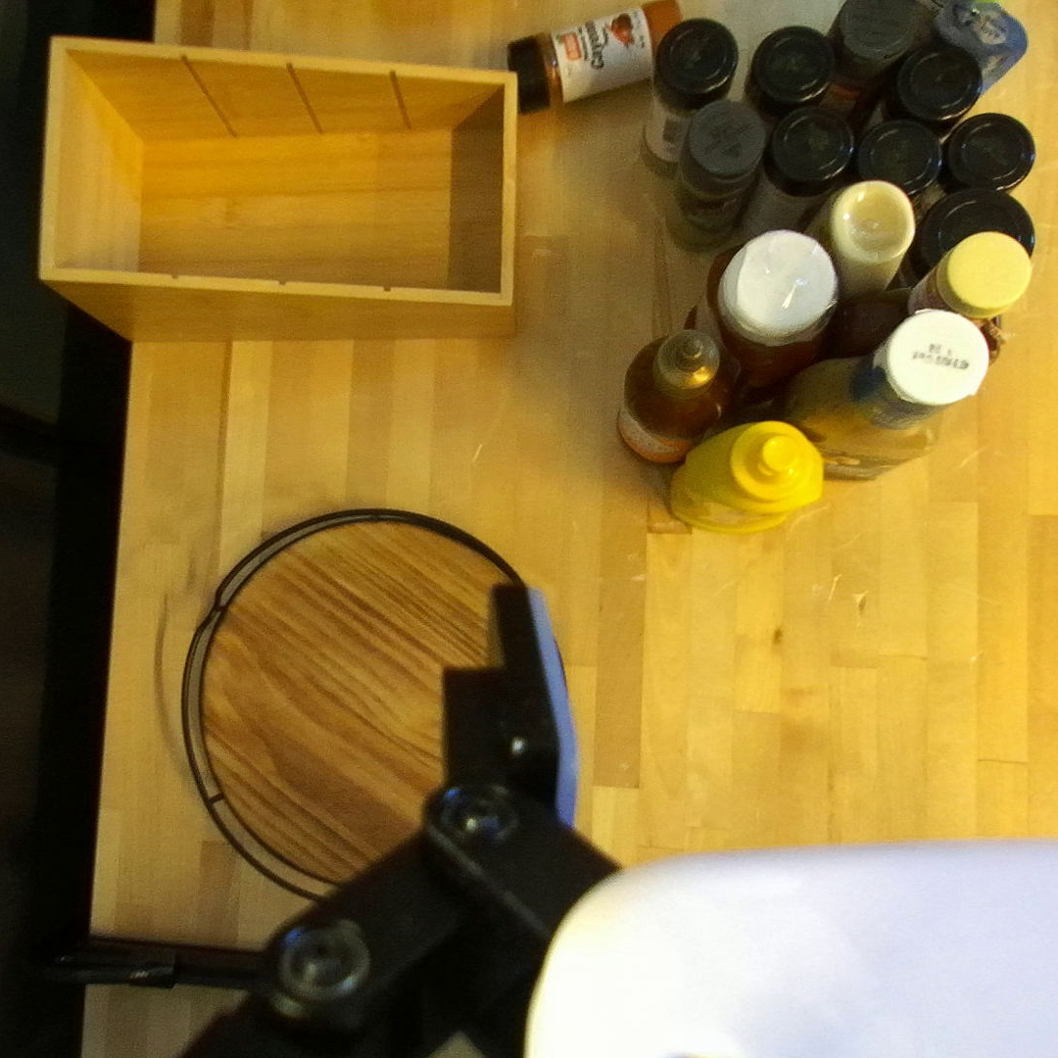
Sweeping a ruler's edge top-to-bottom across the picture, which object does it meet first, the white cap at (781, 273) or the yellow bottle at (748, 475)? The white cap
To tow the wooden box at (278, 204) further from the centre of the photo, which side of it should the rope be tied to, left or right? Left
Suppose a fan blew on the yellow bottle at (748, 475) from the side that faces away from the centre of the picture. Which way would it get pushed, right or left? Left
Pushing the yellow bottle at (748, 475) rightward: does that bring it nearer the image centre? No
